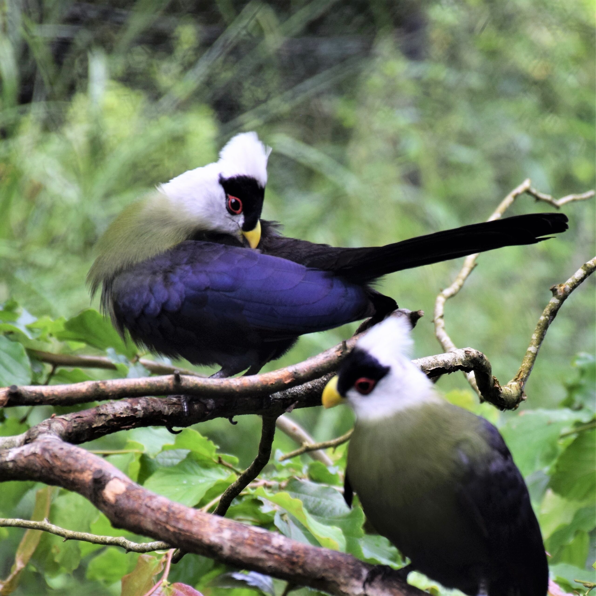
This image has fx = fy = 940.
Operator: Measure point column 496, row 233 to the bird at column 252, row 268, straight line.
Robot: 18.6 centimetres
Operator: Depth to the bird at column 252, row 268, please.
Robot: 68.4 centimetres
Operator: Which of point column 134, row 507 and point column 370, row 364 is at the greater distance from the camera?
Robot: point column 370, row 364
Operator: What's the z-distance of point column 137, row 298 from the camera?
Robot: 68.5 centimetres
Operator: I want to know how far point column 370, row 364 is from point column 137, row 298.
Robot: 21.2 centimetres
